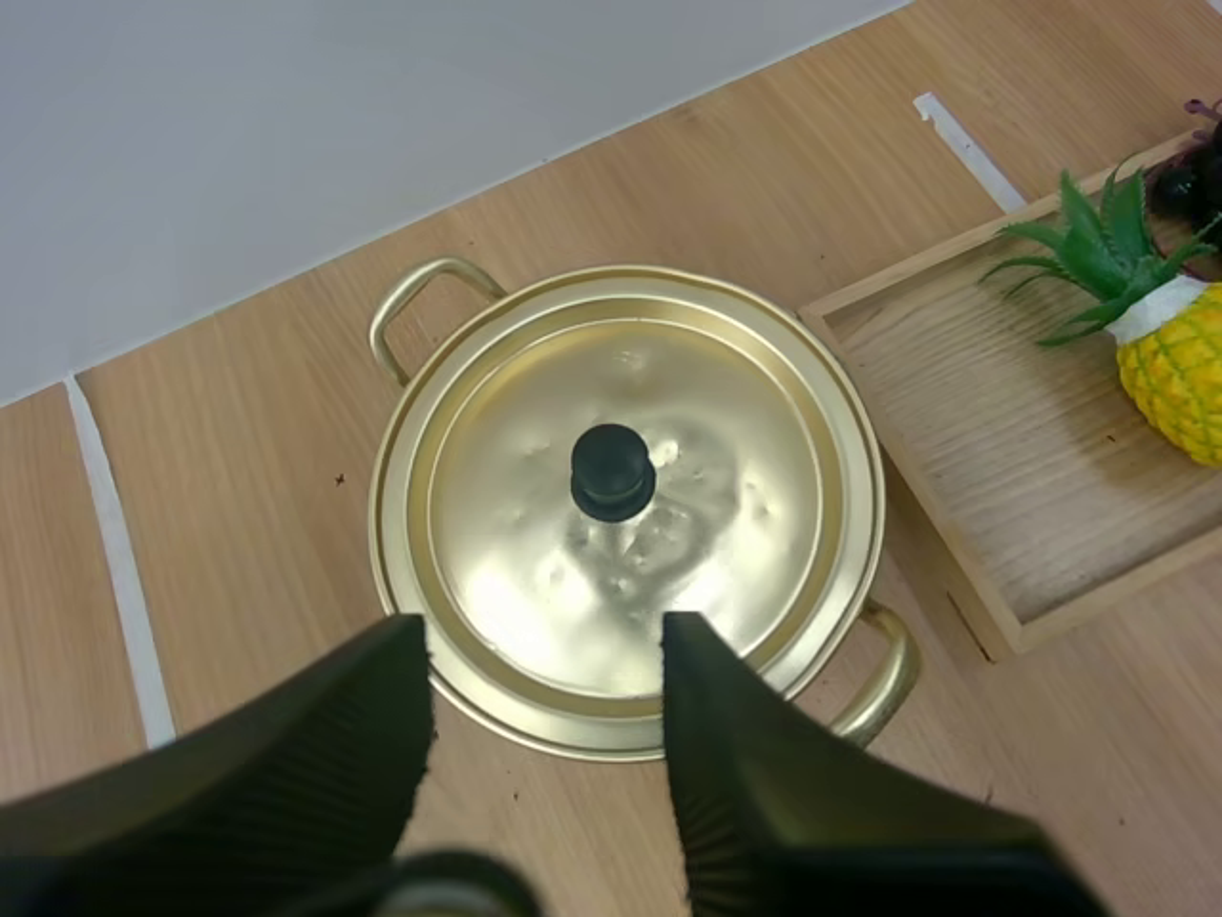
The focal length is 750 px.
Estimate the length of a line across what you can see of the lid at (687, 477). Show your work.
Physical size ≈ 16.7 cm
Edges: (391, 612), (857, 401)
Size in the image = √((857 − 391)² + (612 − 401)²) = 512 px
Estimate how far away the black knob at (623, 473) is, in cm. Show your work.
Physical size ≈ 2.5 cm
Edges: (571, 473), (653, 473)
Size in the image = 653 − 571 = 82 px
Distance = focal length × physical size ÷ size in the image = 750 × 2.5 ÷ 82 = 22.9 cm
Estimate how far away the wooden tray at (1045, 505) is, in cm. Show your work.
Physical size ≈ 15.9 cm
Edges: (932, 251), (1104, 609)
Size in the image = √((1104 − 932)² + (609 − 251)²) = 397 px
Distance = focal length × physical size ÷ size in the image = 750 × 15.9 ÷ 397 = 30.0 cm
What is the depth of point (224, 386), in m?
0.355
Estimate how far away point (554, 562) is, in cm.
23.7
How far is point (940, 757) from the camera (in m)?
0.274
